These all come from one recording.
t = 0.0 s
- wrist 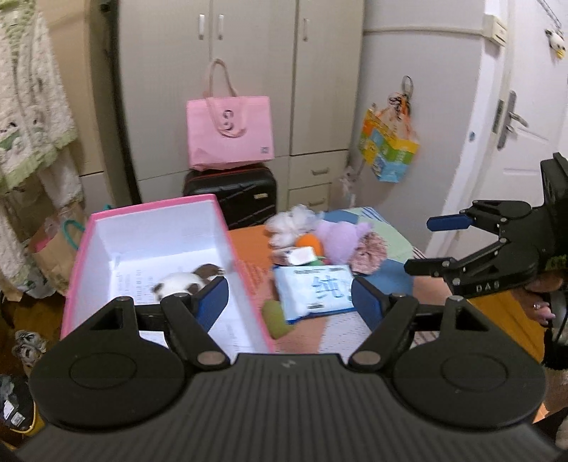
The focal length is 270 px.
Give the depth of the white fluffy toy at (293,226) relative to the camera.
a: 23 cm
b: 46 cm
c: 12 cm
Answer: b
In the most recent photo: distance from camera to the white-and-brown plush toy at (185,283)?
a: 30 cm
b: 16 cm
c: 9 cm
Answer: a
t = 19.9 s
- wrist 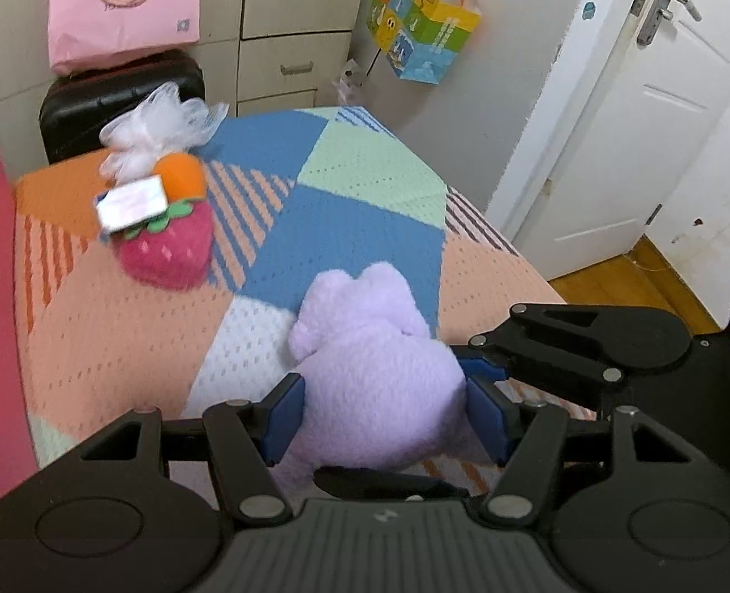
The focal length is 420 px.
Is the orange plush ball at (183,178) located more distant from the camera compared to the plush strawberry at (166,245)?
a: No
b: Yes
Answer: b
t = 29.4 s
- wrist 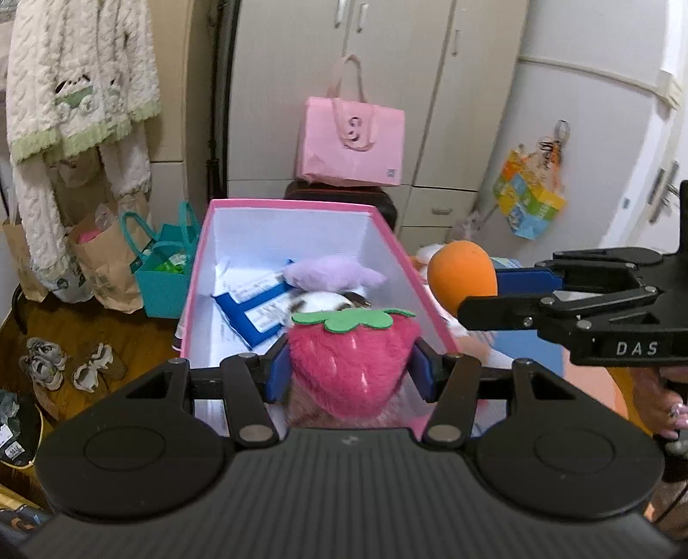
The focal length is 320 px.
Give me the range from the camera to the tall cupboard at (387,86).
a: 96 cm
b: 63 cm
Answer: a
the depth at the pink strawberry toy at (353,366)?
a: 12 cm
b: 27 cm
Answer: a
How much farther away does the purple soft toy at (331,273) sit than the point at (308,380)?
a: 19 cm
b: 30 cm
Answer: a
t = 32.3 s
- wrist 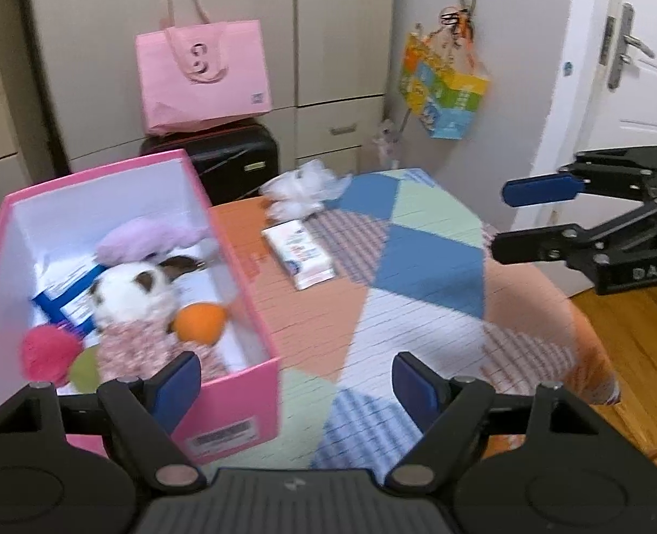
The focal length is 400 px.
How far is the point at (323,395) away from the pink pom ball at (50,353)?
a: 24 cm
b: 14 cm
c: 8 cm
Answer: a
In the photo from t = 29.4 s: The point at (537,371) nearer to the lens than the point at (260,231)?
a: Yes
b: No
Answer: a
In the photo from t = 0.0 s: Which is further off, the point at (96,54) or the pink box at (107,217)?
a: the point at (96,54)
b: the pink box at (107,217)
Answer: a
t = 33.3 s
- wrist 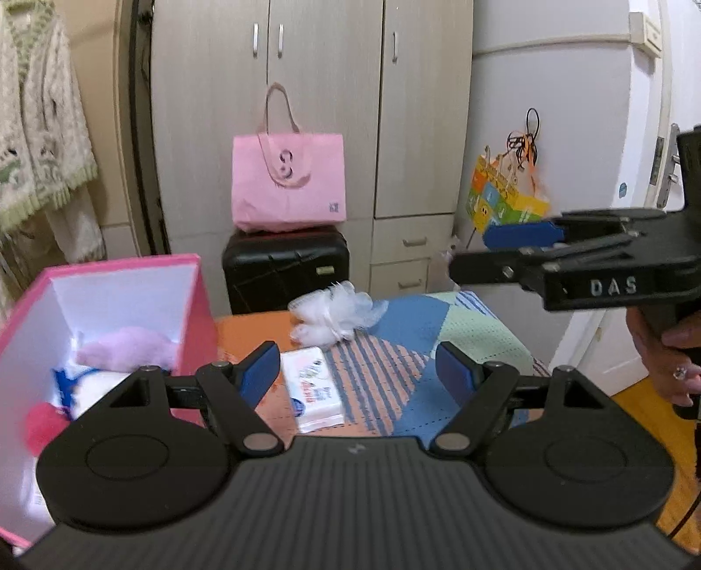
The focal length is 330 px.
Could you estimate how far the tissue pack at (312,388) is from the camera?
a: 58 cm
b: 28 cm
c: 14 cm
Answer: b
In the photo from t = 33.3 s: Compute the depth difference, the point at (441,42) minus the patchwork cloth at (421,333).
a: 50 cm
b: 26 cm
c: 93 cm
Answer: a
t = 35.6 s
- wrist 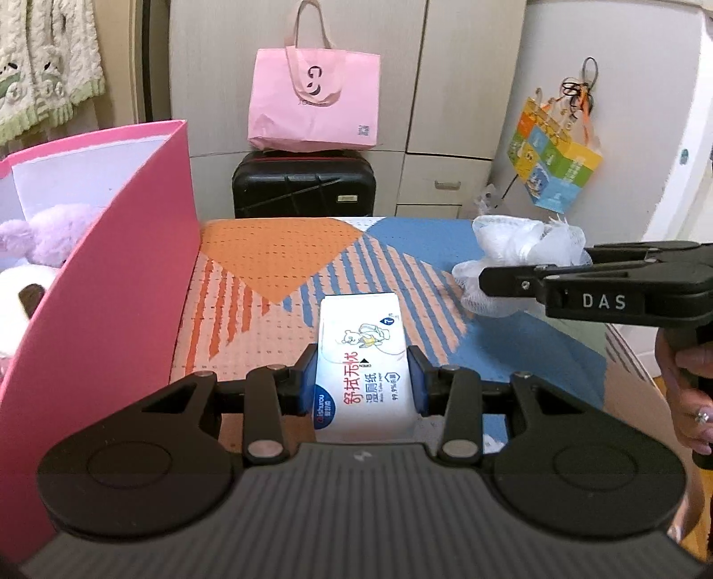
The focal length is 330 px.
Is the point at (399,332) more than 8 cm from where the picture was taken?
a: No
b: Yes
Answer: b
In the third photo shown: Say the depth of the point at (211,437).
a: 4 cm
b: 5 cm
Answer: b
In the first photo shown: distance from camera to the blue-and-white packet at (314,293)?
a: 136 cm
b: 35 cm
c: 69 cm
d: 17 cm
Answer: b
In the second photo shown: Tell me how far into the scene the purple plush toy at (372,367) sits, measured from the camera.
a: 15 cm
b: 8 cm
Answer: a
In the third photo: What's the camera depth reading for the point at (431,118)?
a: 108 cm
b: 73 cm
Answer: a
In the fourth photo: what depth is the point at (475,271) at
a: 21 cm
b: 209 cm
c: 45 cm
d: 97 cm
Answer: c
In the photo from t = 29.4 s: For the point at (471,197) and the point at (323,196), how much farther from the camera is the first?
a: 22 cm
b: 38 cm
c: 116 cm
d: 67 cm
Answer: b
